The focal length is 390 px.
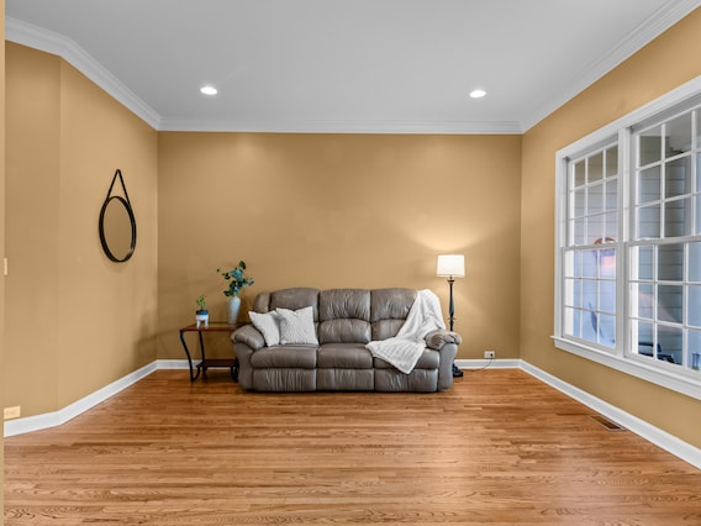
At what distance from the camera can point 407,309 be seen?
15.1 feet

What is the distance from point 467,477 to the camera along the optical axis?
2.35 m

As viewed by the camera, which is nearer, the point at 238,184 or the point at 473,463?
the point at 473,463

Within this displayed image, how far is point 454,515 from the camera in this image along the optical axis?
78.6 inches

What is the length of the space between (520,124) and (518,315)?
2352mm

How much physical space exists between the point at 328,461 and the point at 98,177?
3201 mm

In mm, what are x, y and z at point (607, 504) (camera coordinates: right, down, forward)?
(1363, 1278, 2104)

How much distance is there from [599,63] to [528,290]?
7.92 ft

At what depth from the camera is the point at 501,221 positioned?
4.93 metres

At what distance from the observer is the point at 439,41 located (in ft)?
10.2

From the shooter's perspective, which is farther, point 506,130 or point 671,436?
point 506,130

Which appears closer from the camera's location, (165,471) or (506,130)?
(165,471)

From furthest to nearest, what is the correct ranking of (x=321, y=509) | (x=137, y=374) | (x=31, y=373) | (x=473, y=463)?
(x=137, y=374), (x=31, y=373), (x=473, y=463), (x=321, y=509)

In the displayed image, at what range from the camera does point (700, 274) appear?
8.72ft

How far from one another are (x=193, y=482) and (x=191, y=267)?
3.03m

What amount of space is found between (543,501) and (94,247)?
3903 millimetres

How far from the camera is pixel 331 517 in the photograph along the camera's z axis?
1960mm

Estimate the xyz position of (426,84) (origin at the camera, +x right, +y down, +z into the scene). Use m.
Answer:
(0.74, -1.73, 3.83)

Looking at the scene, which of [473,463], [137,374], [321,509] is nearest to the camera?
[321,509]

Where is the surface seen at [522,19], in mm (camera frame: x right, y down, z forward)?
(1228, -1739, 2824)

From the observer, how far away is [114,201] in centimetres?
386

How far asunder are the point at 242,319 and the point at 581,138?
4.10 meters

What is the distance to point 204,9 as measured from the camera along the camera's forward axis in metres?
2.71
